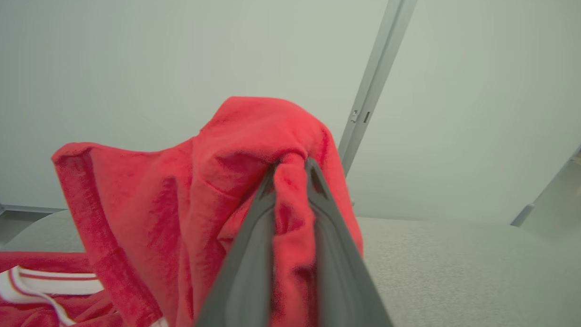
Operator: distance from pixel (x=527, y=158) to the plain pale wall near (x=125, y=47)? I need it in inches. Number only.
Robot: 46.4
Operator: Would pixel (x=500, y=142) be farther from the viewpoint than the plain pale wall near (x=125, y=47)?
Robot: Yes.
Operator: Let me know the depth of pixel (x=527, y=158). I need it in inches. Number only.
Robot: 30.4
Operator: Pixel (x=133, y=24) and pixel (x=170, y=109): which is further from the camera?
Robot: pixel (x=170, y=109)
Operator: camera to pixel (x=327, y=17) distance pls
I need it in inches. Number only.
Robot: 16.5
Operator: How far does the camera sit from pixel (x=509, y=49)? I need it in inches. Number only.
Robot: 20.9
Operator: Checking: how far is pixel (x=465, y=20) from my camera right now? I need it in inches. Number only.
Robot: 18.7
